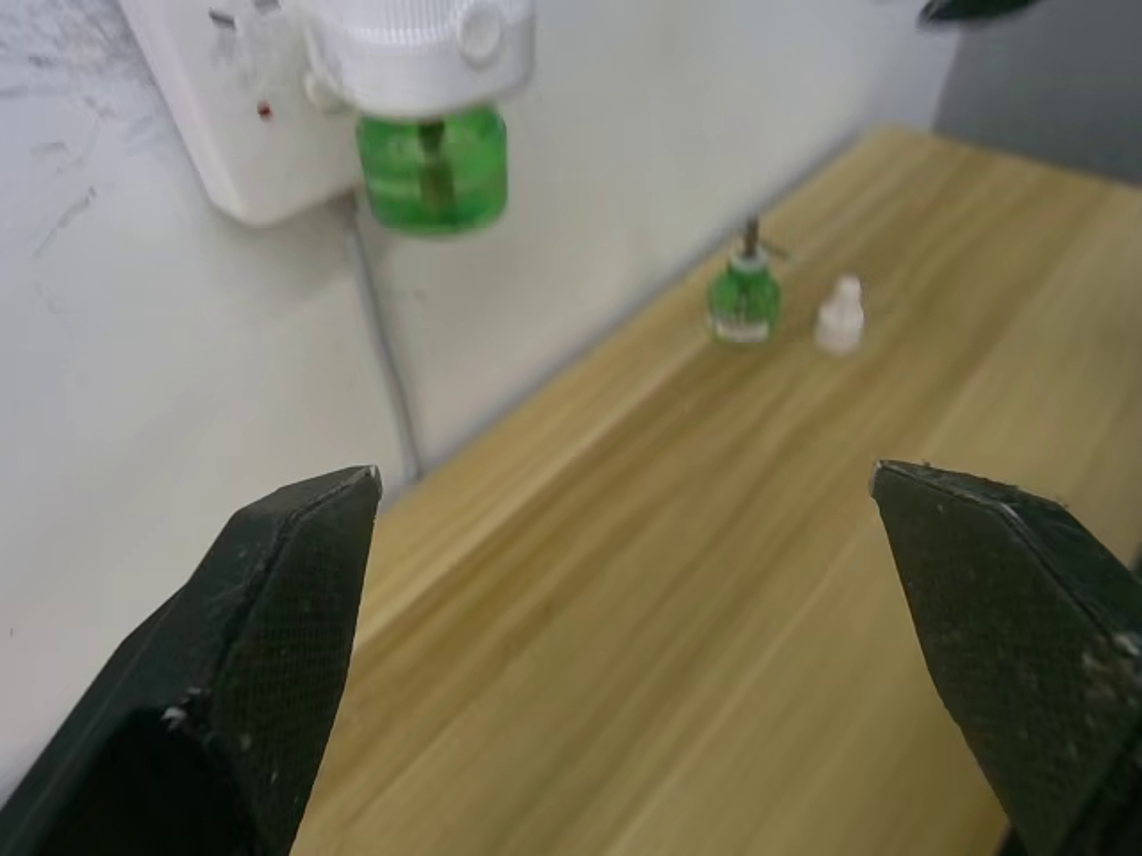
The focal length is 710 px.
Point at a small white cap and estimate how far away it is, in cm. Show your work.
Pixel: (839, 316)
Opposite edges: (818, 314), (864, 314)
Size in pixels = 864 - 818 = 46 px
Real size: about 2.7 cm
Depth = focal length * real size / size in pixels = 710 * 2.7 / 46 = 41.7 cm
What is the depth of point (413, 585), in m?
0.353
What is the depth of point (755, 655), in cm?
31.1
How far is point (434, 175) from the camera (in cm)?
19.4
